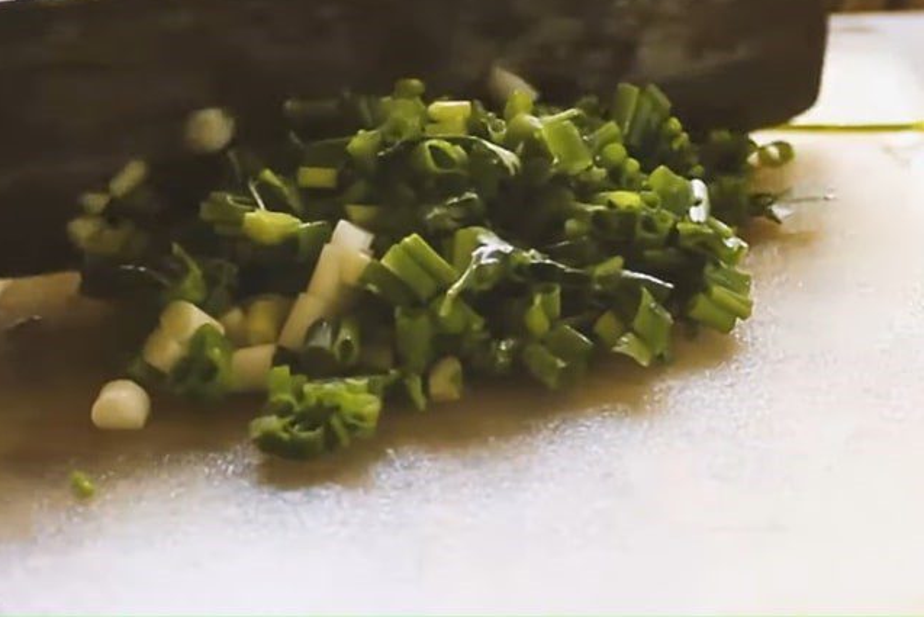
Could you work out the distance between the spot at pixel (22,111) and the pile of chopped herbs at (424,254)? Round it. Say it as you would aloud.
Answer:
eight centimetres
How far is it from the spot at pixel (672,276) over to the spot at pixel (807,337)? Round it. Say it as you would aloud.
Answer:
three centimetres
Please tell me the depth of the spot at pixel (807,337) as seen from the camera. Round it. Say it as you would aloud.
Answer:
forty-seven centimetres
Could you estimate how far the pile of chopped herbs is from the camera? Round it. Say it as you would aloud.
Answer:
forty-five centimetres
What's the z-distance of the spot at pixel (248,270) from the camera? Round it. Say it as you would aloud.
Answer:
forty-seven centimetres
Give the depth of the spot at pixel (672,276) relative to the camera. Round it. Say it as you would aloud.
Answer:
forty-seven centimetres
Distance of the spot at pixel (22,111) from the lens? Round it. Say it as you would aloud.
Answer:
forty-eight centimetres
